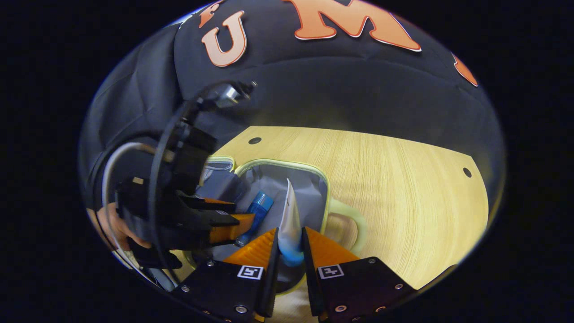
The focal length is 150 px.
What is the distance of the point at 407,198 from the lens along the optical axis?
0.239m

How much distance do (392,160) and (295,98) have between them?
392 mm

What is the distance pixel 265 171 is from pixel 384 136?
0.438 m

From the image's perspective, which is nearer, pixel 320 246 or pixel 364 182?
pixel 320 246

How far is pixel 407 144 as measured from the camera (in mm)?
371

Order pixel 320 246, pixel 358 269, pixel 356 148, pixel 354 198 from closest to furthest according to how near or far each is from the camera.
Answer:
pixel 358 269
pixel 320 246
pixel 354 198
pixel 356 148

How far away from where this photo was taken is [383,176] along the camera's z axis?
30.2cm

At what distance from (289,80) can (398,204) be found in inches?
19.98

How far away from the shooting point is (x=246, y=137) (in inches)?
22.98

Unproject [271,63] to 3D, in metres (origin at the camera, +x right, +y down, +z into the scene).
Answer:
(-0.046, -0.415, 0.349)

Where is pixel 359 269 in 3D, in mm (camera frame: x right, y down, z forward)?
(45, 65, 63)

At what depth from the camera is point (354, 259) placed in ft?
0.267

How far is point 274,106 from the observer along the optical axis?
0.518 metres

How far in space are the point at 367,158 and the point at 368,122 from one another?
181 millimetres

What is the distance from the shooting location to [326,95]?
0.406 metres

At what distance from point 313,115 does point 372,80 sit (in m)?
0.269

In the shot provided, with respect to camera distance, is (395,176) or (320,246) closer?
(320,246)

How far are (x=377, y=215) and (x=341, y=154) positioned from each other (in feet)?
0.725

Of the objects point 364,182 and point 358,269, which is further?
point 364,182

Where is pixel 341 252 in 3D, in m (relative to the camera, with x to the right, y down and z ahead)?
(0.042, 0.067, 0.093)

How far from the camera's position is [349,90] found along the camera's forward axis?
13.97 inches

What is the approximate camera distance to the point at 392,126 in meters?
0.391

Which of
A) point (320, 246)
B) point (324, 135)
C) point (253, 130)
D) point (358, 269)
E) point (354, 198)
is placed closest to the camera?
point (358, 269)
